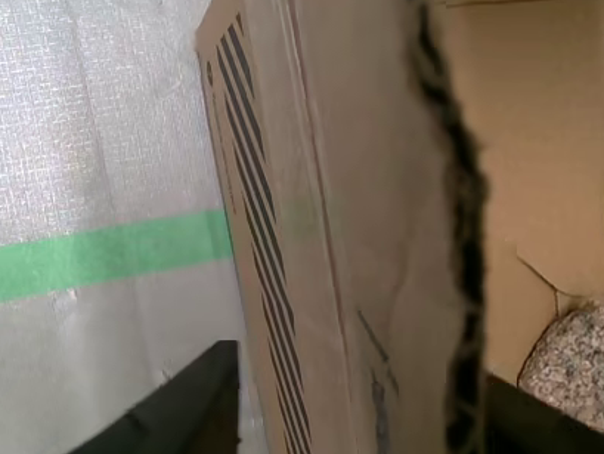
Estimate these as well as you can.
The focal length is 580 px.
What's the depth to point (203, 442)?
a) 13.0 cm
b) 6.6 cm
b
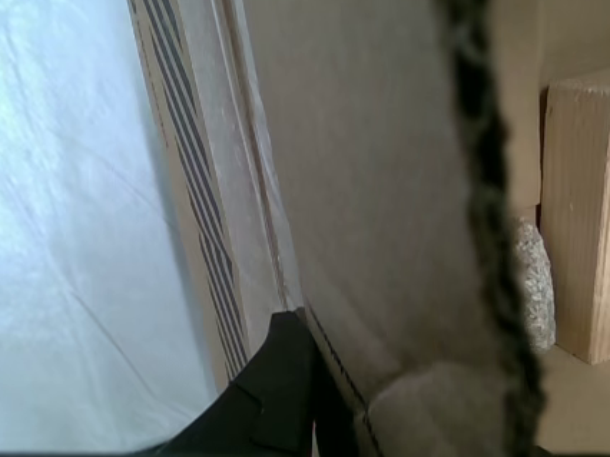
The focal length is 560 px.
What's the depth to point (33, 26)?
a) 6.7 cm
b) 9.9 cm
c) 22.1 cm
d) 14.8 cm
c
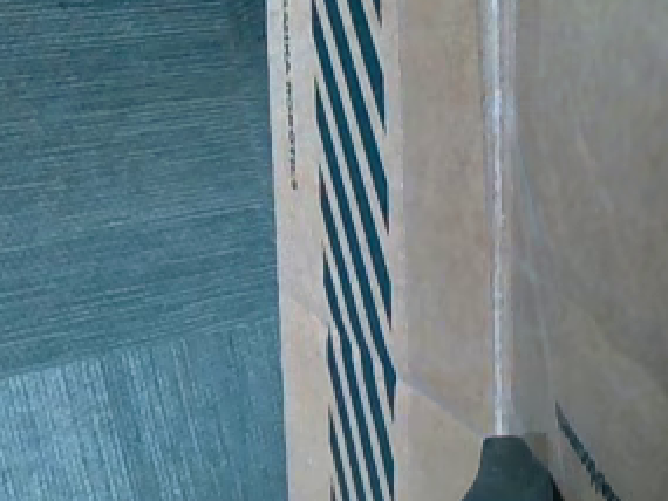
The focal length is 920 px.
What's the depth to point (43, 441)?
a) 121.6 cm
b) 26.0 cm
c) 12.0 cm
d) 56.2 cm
b
